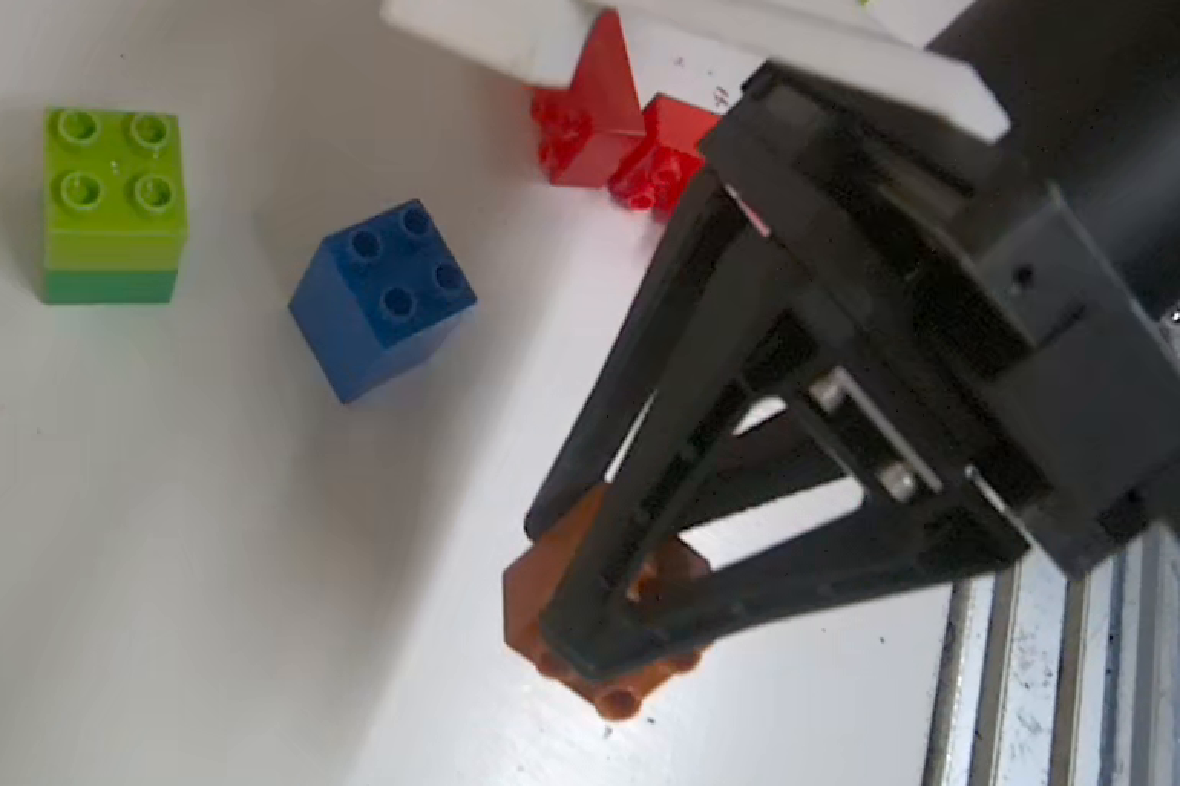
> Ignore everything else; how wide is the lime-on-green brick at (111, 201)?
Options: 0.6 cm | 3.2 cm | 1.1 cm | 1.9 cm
3.2 cm
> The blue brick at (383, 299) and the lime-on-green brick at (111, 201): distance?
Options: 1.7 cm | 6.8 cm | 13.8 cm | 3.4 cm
6.8 cm
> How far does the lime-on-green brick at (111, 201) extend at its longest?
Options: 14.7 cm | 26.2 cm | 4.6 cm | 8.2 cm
4.6 cm
